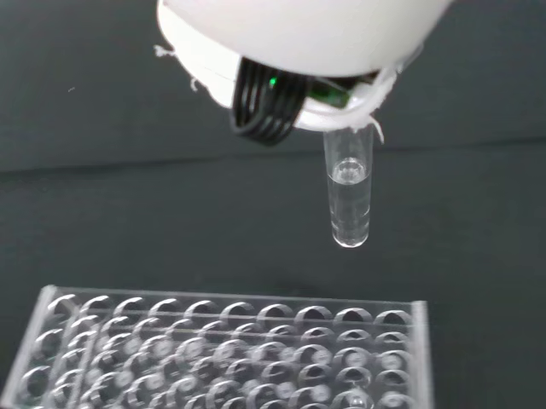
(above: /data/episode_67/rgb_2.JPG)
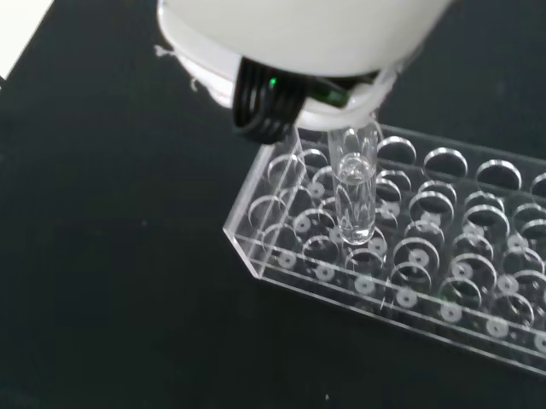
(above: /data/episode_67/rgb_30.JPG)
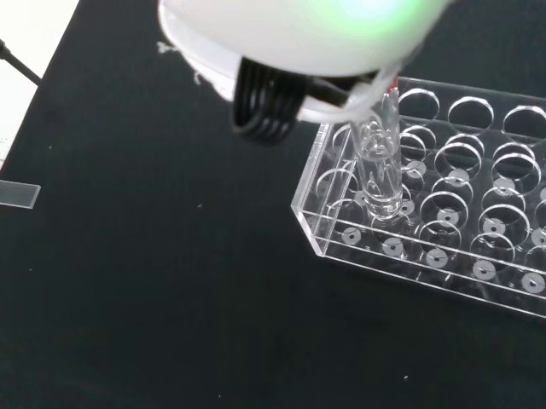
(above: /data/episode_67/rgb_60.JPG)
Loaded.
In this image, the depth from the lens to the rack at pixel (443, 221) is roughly 11.4 inches.
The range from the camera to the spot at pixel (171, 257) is 12.7 inches.
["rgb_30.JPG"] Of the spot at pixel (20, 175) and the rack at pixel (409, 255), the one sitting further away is the spot at pixel (20, 175).
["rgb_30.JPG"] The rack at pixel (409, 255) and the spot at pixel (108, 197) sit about 7.8 inches from each other.
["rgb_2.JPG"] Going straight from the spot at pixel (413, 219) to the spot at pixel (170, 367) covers 8.8 inches.
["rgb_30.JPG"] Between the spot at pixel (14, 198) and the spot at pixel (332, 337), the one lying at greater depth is the spot at pixel (14, 198).
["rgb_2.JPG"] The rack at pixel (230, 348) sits 15.2 inches from the camera.
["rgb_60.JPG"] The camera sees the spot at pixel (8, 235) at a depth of 14.0 inches.
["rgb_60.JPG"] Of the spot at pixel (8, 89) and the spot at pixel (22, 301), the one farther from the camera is the spot at pixel (8, 89).
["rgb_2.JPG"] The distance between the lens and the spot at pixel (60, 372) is 14.4 inches.
